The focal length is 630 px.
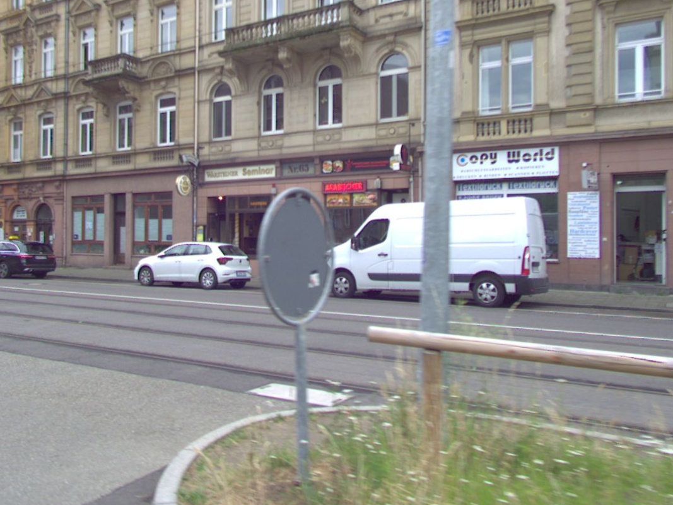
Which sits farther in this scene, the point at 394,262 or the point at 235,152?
the point at 235,152

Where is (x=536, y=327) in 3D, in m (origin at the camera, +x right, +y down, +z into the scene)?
(3.16, 1.16, 10.70)

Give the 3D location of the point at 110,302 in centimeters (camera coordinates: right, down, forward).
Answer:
(-497, 108, 1338)

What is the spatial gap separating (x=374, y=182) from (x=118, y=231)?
12702 millimetres

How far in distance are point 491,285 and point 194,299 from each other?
6.79m

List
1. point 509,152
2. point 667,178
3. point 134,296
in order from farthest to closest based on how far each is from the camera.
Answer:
1. point 667,178
2. point 509,152
3. point 134,296

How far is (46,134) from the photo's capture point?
30002mm

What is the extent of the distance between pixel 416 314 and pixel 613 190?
8.65 meters

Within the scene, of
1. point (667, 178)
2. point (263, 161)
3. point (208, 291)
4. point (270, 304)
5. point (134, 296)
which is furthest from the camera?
point (263, 161)

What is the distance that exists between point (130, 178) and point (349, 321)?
61.5 ft

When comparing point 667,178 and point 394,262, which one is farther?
point 667,178

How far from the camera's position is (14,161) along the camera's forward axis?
30.5m

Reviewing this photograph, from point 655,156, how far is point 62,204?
2392 cm

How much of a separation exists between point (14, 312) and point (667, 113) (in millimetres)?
16557

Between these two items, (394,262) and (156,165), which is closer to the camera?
(394,262)

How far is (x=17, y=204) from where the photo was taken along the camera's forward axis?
3019cm

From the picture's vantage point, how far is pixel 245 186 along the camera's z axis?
23.7m

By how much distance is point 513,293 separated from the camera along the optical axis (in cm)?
1467

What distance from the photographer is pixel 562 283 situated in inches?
731

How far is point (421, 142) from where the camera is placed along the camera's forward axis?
2037 cm

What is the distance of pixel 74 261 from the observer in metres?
28.3

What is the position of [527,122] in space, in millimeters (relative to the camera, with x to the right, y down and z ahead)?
(5504, -3720, 19161)

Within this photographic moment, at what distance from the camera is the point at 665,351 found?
8474 millimetres
